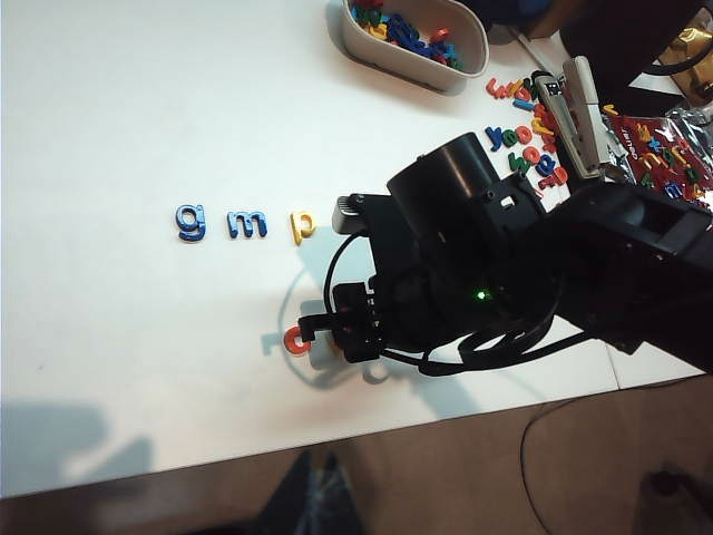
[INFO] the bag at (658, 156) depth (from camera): 76.9cm
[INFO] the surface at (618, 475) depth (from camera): 145.3cm
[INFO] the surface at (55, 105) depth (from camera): 42.7cm
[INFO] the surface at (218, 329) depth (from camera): 42.0cm
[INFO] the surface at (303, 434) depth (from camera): 41.9cm
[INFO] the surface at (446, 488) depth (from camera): 123.3cm
